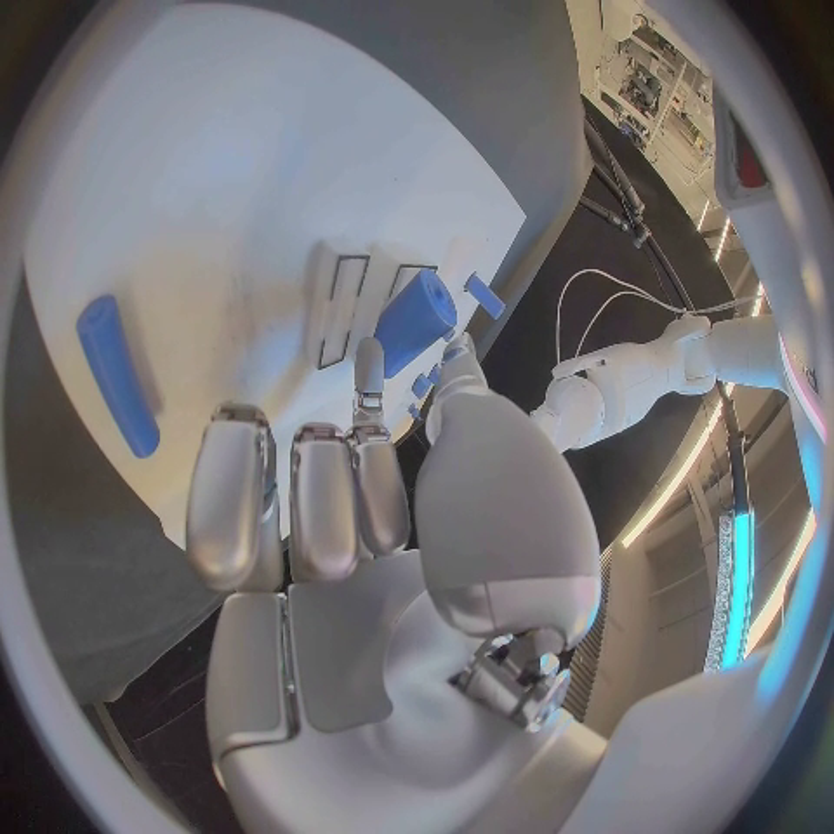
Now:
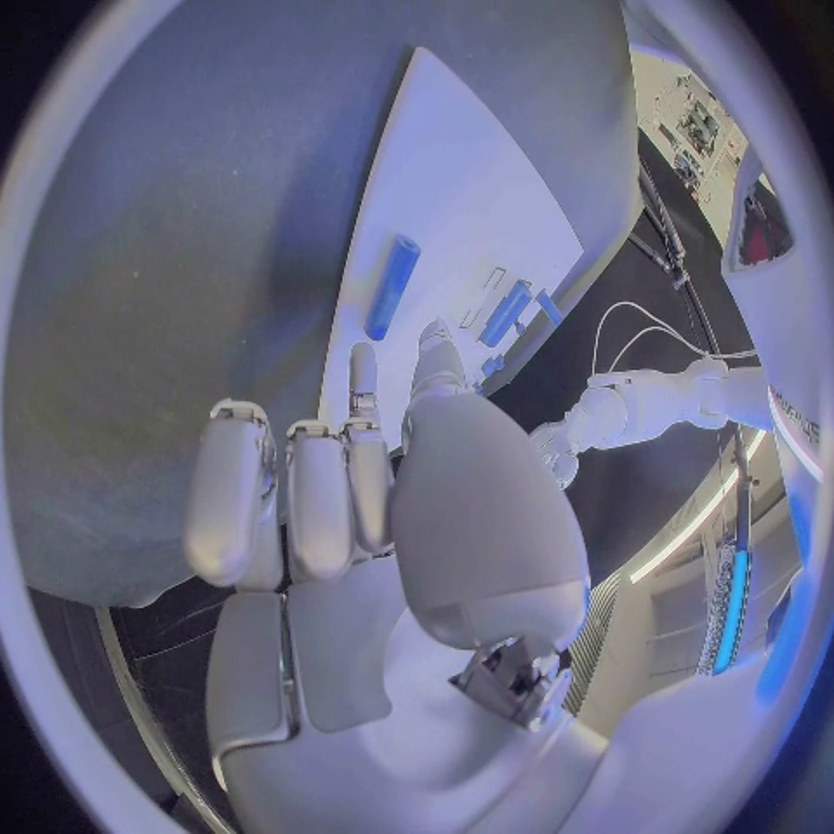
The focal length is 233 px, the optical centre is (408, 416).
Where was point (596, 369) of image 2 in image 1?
[561, 354]
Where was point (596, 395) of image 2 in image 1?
[564, 388]
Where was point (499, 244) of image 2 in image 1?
[346, 222]
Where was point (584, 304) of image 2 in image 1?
[537, 286]
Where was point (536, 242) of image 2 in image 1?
[434, 208]
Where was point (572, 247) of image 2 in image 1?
[506, 214]
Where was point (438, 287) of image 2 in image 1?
[242, 336]
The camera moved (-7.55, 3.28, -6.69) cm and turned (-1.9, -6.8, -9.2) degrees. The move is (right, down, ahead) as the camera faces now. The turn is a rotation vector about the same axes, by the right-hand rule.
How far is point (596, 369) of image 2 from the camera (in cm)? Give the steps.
Match in image 1: (561, 354)
Lens distortion: too large to triangulate
Depth by eye ≈ 60.5 cm
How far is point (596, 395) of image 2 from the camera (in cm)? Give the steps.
Match in image 1: (564, 388)
Lens distortion: too large to triangulate
Depth by eye ≈ 33.7 cm
